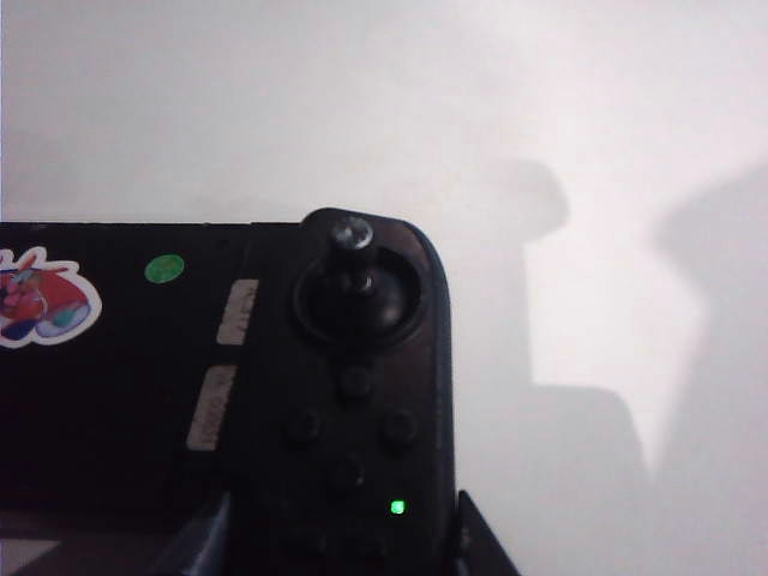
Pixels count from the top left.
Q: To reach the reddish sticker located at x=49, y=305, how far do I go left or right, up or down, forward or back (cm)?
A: left by 7.8 / up by 0.6 / forward by 5.1
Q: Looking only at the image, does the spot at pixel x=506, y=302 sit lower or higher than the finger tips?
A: higher
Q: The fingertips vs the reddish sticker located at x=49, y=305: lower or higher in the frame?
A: lower
